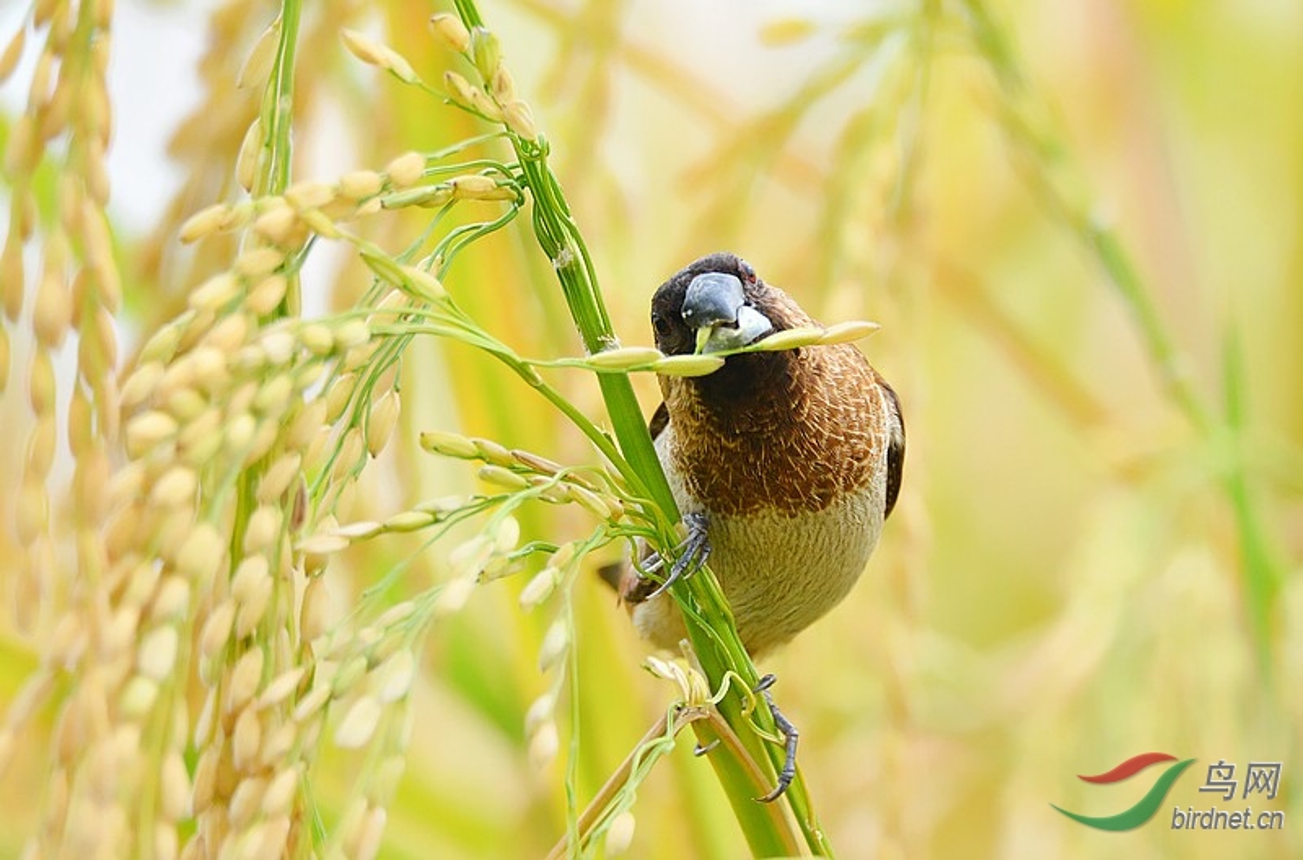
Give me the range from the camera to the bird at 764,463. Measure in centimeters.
It's roughly 35.4 cm from the lens.

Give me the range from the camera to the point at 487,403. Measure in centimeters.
It's roughly 36.8 cm from the lens.

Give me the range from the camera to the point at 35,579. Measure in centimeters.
It's roughly 23.9 cm from the lens.

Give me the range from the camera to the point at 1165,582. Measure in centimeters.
It's roughly 38.4 cm from the lens.

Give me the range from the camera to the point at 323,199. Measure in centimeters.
It's roughly 23.7 cm from the lens.

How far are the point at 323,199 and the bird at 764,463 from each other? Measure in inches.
Around 5.2 in, point to point.

